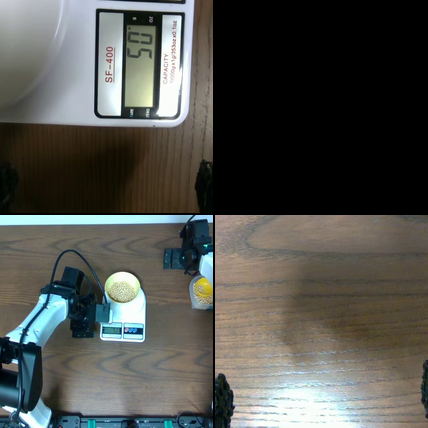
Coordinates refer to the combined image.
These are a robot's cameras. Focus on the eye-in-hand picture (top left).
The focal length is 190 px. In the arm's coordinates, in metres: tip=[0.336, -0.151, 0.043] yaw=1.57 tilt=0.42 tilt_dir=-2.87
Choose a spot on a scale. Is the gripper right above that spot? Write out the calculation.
Scale: pixel (54, 65)
Going straight down, the gripper lands at: (115, 147)
Offset right in the image: about -0.037 m
Offset up in the image: about 0.058 m
Image right, in the arm's axes = (cos(yaw), sin(yaw)) = (cos(1.57), sin(1.57)) = (0.001, 1.000)
Image up, in the arm's axes = (-sin(yaw), cos(yaw)) = (-1.000, 0.001)
Move = offset right * image right + offset up * image up = -0.037 * (0.001, 1.000) + 0.058 * (-1.000, 0.001) = (-0.058, -0.037) m
Target = tip + move = (0.336, -0.151) + (-0.058, -0.037) = (0.278, -0.188) m
Distance to move = sqrt((-0.058)^2 + (-0.037)^2) = 0.069 m
Lined up (within 0.02 m)? 0.069 >= 0.02, so no
